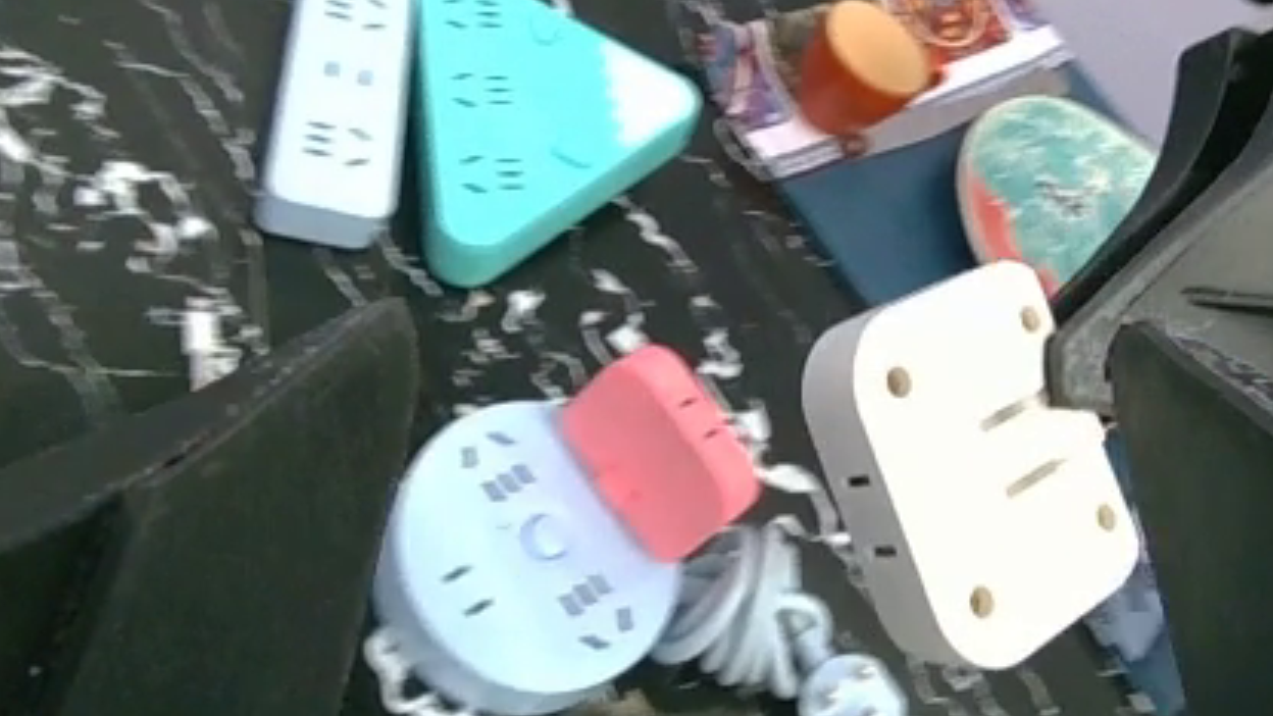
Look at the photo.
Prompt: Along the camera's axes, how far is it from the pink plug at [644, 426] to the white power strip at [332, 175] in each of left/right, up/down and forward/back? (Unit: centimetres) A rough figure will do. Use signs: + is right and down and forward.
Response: (-12, -8, 4)

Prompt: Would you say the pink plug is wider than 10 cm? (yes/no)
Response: No.

